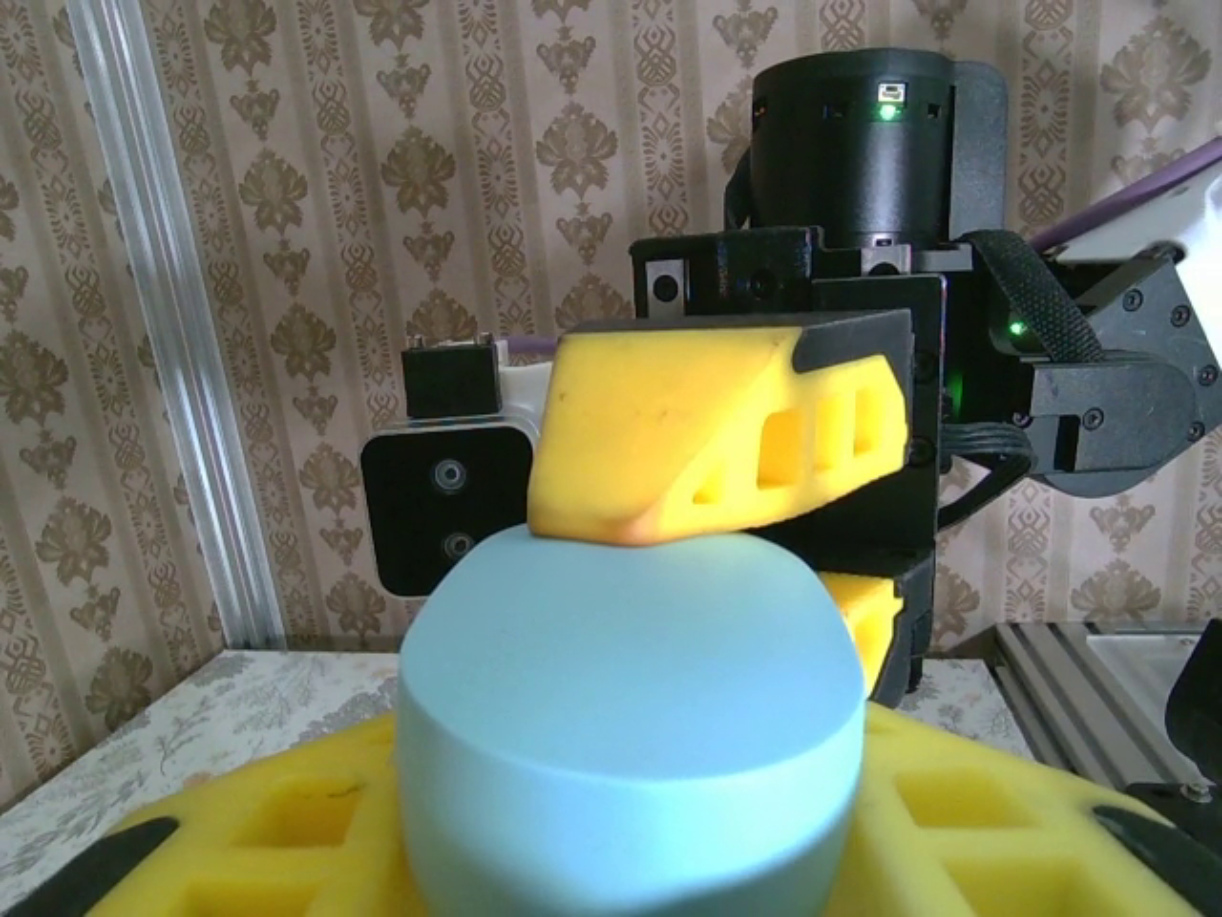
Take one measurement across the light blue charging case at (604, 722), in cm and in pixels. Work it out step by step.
Actual span ≈ 3.7 cm
Opposite edges: (398, 722), (863, 722)
Span in the image = 863 - 398 = 465 px
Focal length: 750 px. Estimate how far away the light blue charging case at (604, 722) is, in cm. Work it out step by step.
Distance from the camera = focal length · actual span / span in the image = 750 · 3.7 / 465 = 6.0 cm
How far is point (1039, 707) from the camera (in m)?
0.528
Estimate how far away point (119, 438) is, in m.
0.652
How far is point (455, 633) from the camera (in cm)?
6.5
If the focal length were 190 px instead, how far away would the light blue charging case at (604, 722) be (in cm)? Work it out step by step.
Distance from the camera = focal length · actual span / span in the image = 190 · 3.7 / 465 = 1.5 cm
